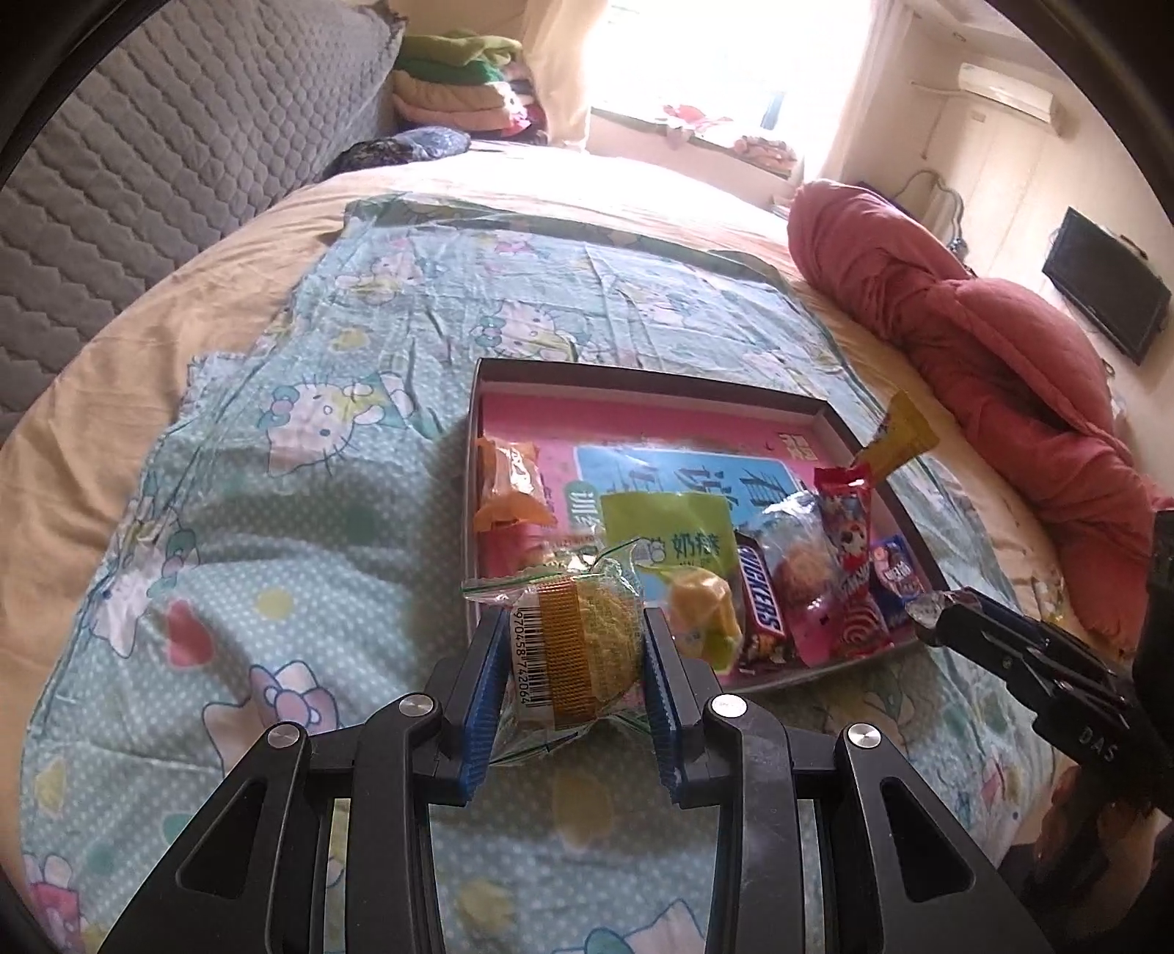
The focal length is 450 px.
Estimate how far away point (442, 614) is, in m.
0.200
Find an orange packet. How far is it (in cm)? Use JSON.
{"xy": [507, 485], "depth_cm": 22.2}
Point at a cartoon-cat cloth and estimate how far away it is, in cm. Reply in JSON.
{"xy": [294, 456], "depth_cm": 21.9}
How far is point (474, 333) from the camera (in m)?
0.357
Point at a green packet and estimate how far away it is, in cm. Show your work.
Position in the image: (676, 536)
Opposite edges: (666, 492), (669, 569)
Apparent span = √((669 − 666)² + (569 − 492)²) = 77 px
Real span ≈ 3.8 cm
Distance from the camera = focal length × real span / apparent span = 450 × 3.8 / 77 = 22.2 cm
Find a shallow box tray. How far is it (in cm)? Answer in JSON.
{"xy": [646, 382], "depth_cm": 32.1}
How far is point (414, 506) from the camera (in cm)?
22.9
